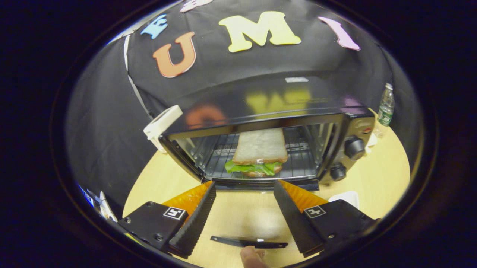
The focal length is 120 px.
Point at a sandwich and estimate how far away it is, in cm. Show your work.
Location: (261, 155)
Edge pixels: (233, 156), (286, 150)
Span in pixels = √((286 - 233)² + (156 - 150)²) = 53 px
Physical span ≈ 13.4 cm
Distance from the camera = focal length · physical span / span in pixels = 120 · 13.4 / 53 = 30.3 cm
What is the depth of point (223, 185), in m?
0.269
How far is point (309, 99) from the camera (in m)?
0.160
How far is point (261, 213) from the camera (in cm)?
20.9
